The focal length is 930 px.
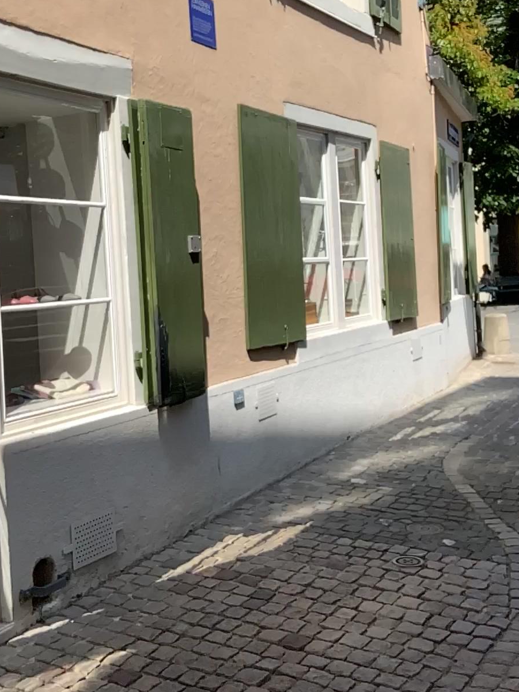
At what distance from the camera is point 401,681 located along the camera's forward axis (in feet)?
10.7

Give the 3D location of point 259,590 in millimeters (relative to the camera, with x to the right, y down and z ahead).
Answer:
(-1, 1047, 4085)

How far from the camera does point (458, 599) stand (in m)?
3.91

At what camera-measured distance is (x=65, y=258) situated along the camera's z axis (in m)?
4.70

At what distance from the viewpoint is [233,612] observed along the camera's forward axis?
387 cm

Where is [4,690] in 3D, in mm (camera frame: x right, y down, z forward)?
(-883, 1186, 3312)

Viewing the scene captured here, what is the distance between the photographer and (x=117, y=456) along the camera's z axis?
14.6 feet

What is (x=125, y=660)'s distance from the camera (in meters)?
3.49

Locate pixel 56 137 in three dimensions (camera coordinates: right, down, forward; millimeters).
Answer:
(-1018, -1045, 4565)

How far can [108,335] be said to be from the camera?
457 cm

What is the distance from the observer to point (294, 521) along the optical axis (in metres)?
4.95

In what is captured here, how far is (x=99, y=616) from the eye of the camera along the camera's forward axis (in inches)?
152

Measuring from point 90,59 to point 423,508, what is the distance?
2875 millimetres
